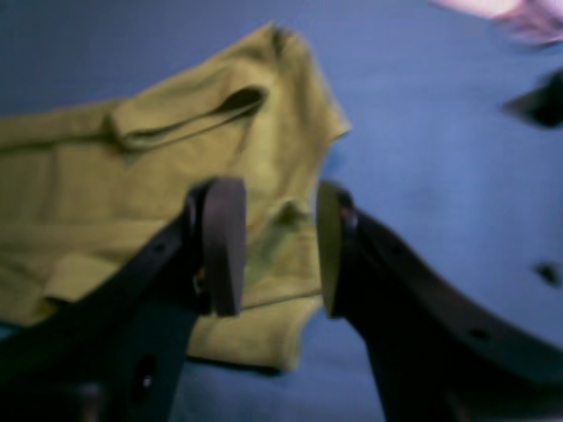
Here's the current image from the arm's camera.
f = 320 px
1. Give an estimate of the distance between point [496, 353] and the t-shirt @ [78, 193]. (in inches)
About 11.9 in, straight-line.
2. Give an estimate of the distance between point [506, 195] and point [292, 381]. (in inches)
About 7.5 in, straight-line.
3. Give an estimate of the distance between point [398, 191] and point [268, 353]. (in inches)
About 5.6 in, straight-line.
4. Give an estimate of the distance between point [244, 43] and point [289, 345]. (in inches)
About 9.6 in, straight-line.
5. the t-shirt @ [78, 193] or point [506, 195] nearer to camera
Looks like point [506, 195].
